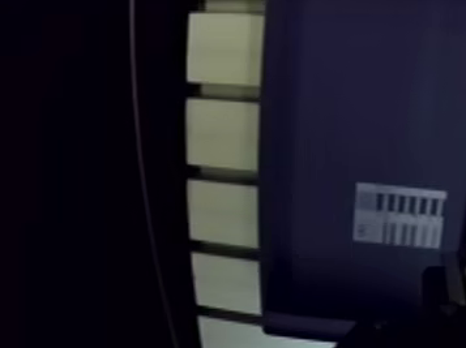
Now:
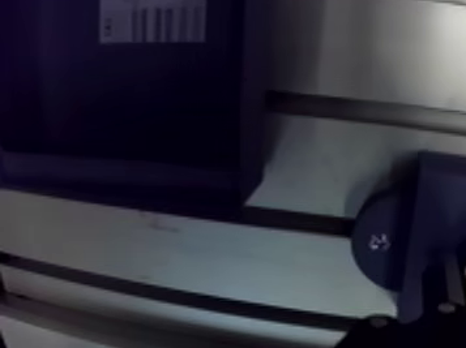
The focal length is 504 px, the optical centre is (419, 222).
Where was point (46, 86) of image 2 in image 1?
[297, 262]
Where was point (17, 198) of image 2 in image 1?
[242, 328]
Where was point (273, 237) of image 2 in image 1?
out of view
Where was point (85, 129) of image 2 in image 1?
[332, 293]
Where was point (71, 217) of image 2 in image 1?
[297, 343]
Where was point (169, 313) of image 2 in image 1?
out of view
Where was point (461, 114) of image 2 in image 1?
out of view
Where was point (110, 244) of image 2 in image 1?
out of view
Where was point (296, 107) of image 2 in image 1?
out of view
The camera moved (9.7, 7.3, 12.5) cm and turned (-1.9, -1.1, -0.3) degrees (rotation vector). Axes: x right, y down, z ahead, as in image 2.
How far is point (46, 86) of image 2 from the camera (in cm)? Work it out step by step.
Match in image 1: (297, 262)
Lens distortion: too large to triangulate
Depth by eye ≈ 16.9 cm
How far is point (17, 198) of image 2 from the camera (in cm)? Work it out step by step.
Match in image 1: (242, 328)
Lens distortion: too large to triangulate
Depth by eye ≈ 20.1 cm
